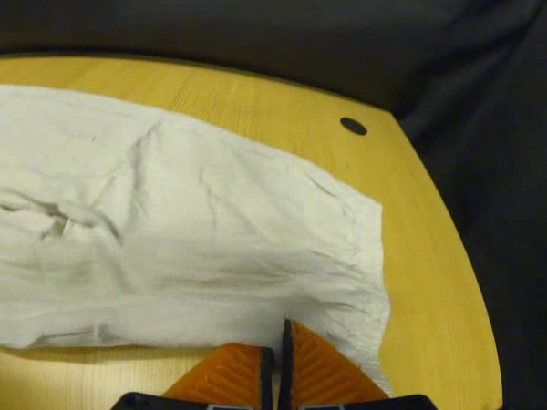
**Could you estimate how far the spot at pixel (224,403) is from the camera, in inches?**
It's about 3.0 in away.

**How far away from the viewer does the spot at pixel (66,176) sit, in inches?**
Maybe 8.9 in.

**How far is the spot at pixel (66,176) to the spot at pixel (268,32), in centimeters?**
Roughly 41.3 cm.

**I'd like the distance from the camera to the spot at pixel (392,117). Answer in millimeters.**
I'd estimate 597 mm.

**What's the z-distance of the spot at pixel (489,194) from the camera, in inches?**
21.7 in.

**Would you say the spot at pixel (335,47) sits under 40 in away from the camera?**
Yes.

